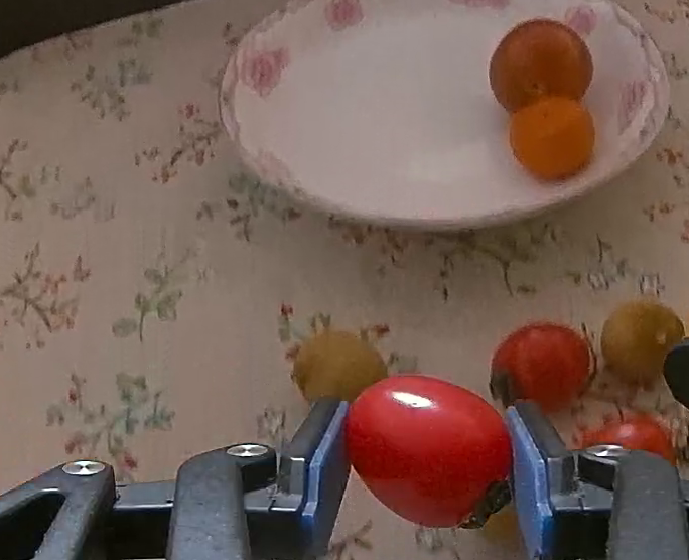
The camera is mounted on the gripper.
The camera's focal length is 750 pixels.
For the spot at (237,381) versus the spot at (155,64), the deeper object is the spot at (155,64).
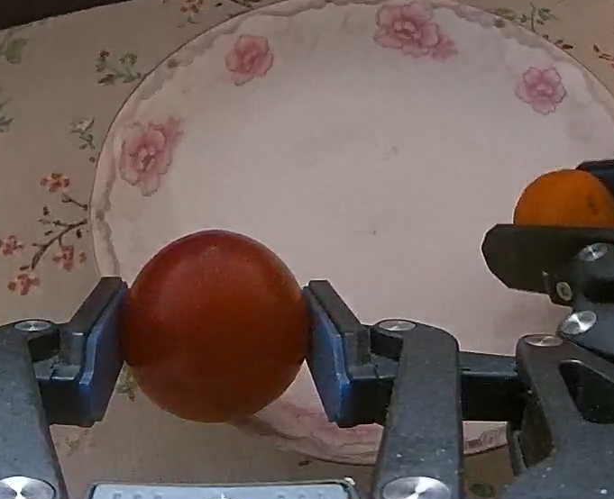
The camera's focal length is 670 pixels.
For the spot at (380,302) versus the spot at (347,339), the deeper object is the spot at (380,302).
